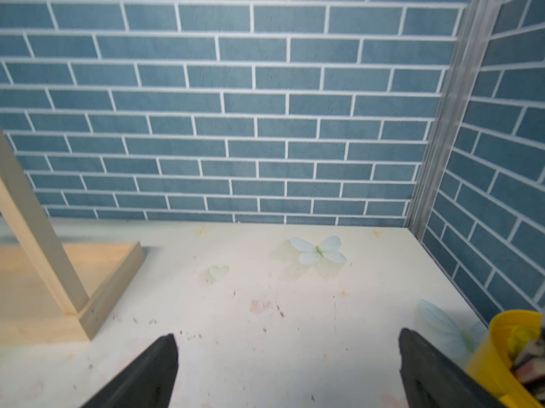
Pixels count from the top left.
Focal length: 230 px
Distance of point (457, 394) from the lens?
That's 2 in.
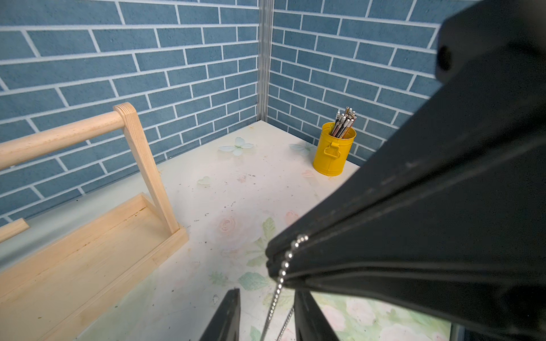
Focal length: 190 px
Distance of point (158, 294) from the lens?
That's 12 in.
